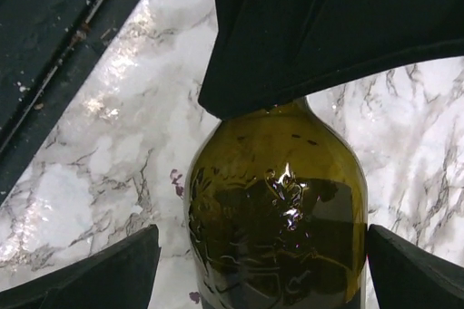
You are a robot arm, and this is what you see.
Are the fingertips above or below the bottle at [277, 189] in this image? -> The fingertips appear below the bottle at [277, 189] in the image.
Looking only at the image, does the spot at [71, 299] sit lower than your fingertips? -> Yes.
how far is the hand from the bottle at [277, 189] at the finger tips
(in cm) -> 4.2cm in a straight line.
